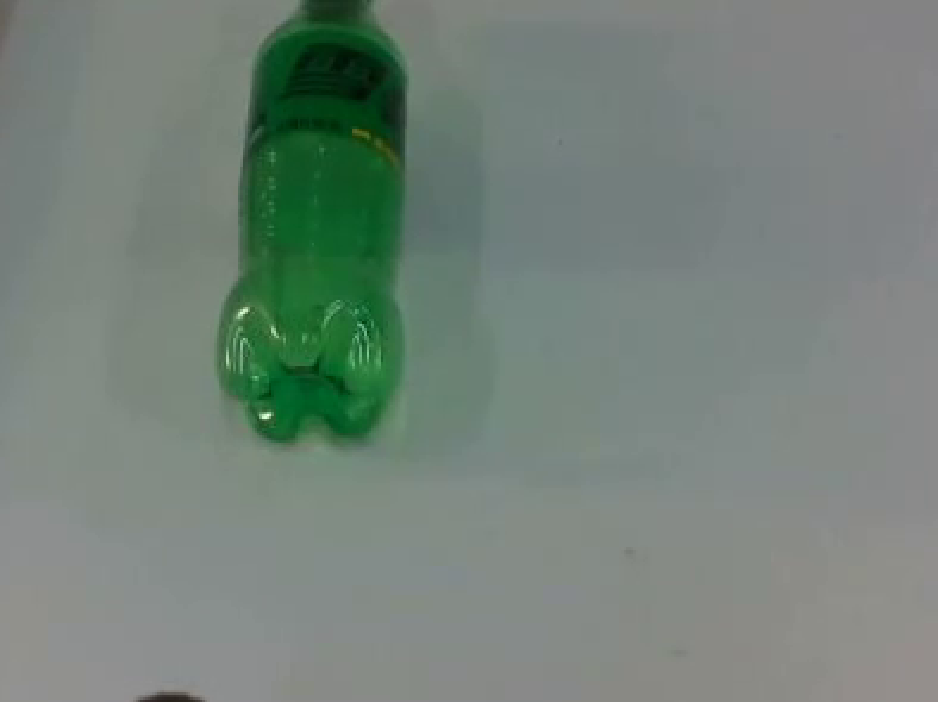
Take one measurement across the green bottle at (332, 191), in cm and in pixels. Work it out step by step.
Real span ≈ 5.6 cm
Edge pixels: (241, 190), (401, 193)
Span in the image = √((401 - 241)² + (193 - 190)²) = 160 px
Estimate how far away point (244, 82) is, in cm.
61.8
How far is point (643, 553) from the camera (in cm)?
45.2
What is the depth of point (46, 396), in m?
0.510
